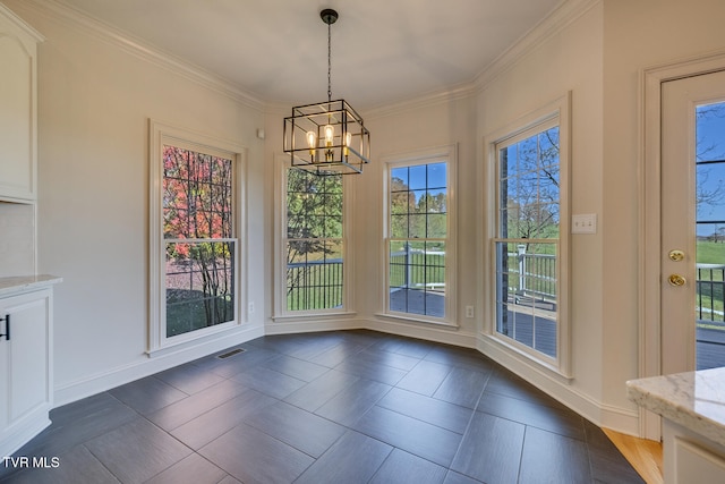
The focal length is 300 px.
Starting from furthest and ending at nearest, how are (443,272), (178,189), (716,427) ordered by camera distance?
(443,272), (178,189), (716,427)

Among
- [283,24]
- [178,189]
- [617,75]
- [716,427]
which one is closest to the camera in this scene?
[716,427]

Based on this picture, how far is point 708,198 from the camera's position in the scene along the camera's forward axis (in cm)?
179

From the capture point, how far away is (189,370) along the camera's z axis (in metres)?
2.84

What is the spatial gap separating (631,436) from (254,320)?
3.48 m

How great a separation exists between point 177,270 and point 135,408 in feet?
4.09

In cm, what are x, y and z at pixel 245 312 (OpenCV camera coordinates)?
(-137, 82, 355)

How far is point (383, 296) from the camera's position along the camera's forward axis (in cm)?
394

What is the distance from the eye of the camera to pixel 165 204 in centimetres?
291

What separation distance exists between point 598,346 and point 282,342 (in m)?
2.95

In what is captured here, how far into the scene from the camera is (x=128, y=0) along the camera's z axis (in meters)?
2.17

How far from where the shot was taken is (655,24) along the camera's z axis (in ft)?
6.08

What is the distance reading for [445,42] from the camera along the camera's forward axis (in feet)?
8.68

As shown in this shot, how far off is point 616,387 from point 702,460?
5.97 ft

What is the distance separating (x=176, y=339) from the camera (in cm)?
294

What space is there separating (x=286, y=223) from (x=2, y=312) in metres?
2.49

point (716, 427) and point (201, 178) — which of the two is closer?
point (716, 427)

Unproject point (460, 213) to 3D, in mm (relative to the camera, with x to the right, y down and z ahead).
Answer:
(1107, -320, 3445)

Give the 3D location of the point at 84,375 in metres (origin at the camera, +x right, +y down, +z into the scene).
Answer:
(-2.13, 1.03, 2.34)

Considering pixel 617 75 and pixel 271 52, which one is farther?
pixel 271 52

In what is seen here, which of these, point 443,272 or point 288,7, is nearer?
point 288,7

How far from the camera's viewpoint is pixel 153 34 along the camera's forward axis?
2.54 m

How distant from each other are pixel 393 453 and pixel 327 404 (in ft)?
2.20
